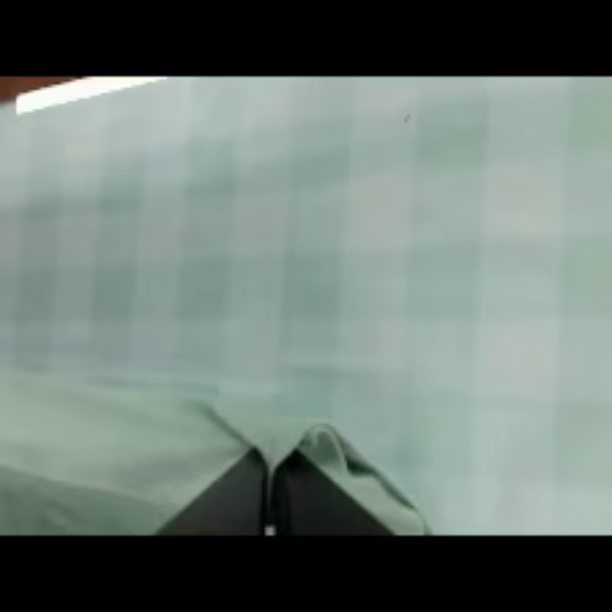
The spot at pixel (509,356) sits 32 cm from the camera.
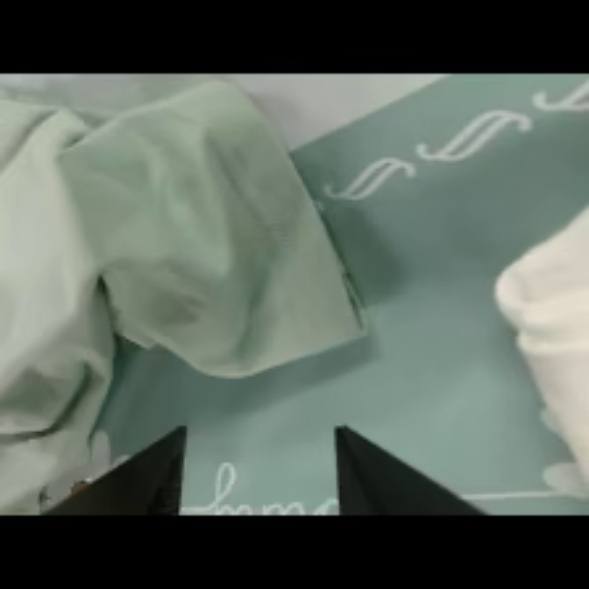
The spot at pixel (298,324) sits 23 cm from the camera.
